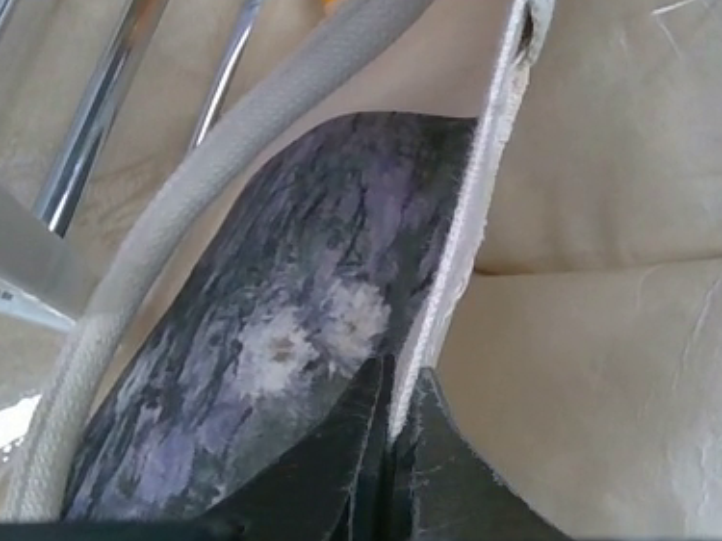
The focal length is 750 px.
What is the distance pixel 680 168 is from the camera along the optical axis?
20.1 cm

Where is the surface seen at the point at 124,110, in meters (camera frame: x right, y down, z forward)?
(-0.128, -0.087, 0.422)

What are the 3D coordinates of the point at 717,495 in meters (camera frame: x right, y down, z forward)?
(0.092, 0.058, 0.186)

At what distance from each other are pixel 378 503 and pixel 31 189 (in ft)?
1.213

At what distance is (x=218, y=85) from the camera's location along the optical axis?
427 millimetres

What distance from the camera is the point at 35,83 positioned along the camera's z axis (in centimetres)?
41.8

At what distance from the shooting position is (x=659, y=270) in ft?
0.744

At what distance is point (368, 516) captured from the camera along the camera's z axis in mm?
78

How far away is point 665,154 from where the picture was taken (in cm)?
20.1

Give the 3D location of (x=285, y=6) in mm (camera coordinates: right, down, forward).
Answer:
(-44, -156, 447)

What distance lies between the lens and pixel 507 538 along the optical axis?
7.2 centimetres

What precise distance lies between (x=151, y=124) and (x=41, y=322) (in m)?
0.119

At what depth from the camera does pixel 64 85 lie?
0.420 m

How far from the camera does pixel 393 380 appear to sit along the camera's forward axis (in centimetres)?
13.1
